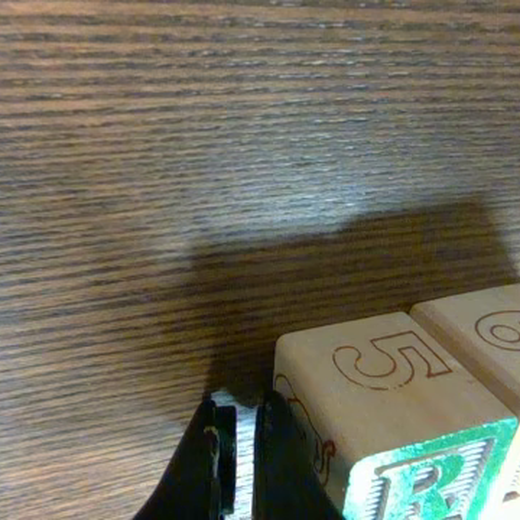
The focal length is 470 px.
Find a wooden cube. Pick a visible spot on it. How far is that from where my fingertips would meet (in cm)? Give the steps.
Where the fingertips would meet: at (222, 427), depth ≈ 9.5 cm
Wooden cube: at (405, 423), depth ≈ 7.6 cm
Forward = object depth - fingertip depth = 7.6 - 9.5 = -1.9 cm
Right of the fingertips ≈ 3.0 cm
Down from the fingertips ≈ -0.7 cm
Distance = √(forward² + right² + down²) = √((-1.9)² + 3.0² + (-0.7)²) = 3.6 cm
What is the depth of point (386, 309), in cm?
9.9
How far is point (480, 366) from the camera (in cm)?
8.6
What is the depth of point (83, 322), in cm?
8.2
